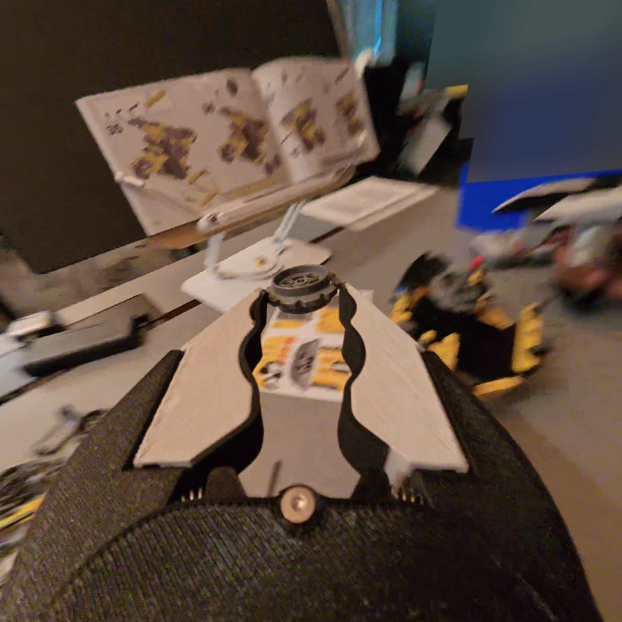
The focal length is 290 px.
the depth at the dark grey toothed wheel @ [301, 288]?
14 cm
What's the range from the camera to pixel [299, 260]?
52 cm
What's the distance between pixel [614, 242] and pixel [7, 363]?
72 cm
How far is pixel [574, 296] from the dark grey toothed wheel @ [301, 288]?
36 cm
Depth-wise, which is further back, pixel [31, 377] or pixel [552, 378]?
Pixel [31, 377]
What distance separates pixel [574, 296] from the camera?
33 cm
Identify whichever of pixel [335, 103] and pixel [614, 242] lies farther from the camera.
Pixel [335, 103]
